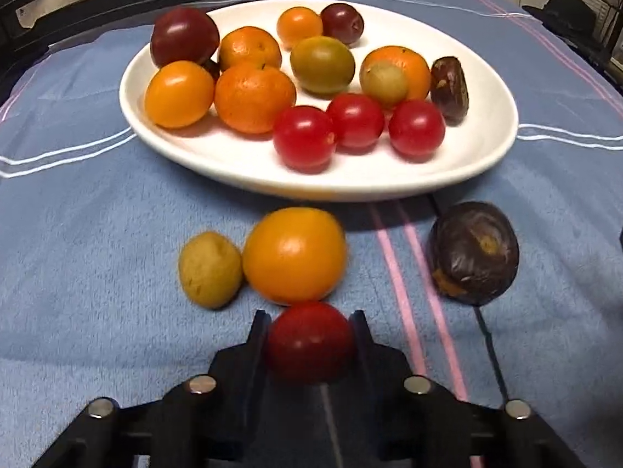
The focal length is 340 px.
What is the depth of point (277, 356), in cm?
10.3
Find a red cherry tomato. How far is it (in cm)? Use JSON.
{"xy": [308, 346], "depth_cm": 10.0}
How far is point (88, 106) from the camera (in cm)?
21.4
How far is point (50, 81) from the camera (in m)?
0.241
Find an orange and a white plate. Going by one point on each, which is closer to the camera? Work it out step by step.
Orange: at (296, 250), depth ≈ 11.1 cm
White plate: at (494, 126), depth ≈ 17.2 cm
Depths: 11.1 < 17.2
Closer: orange
